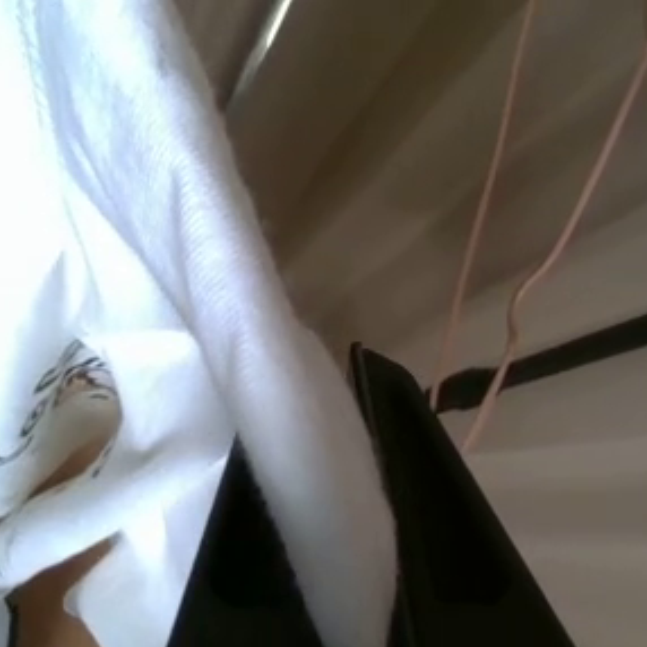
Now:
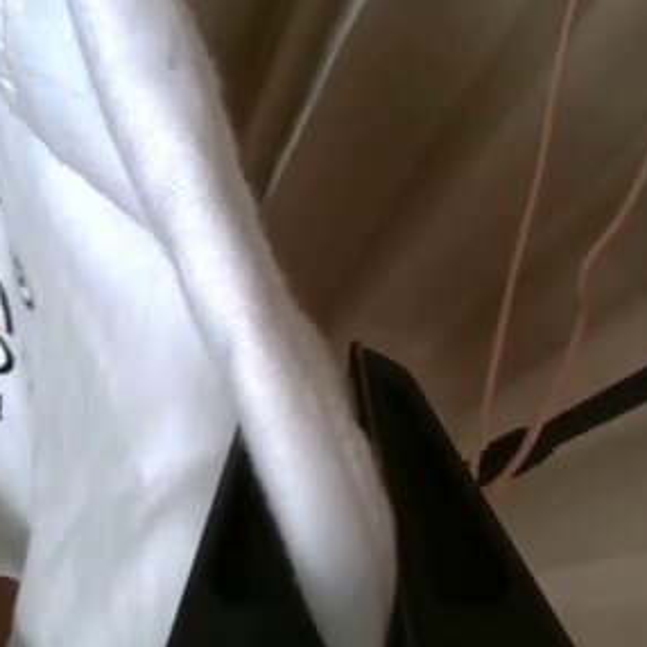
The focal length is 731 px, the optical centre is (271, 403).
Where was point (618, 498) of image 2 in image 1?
[564, 400]
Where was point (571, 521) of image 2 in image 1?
[522, 416]
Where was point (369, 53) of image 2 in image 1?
out of view
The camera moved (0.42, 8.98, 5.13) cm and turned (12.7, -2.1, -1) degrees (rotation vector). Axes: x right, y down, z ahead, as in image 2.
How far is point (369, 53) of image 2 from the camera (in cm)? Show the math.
Match in image 1: out of view, so can't triangulate
Depth ≈ 72.7 cm
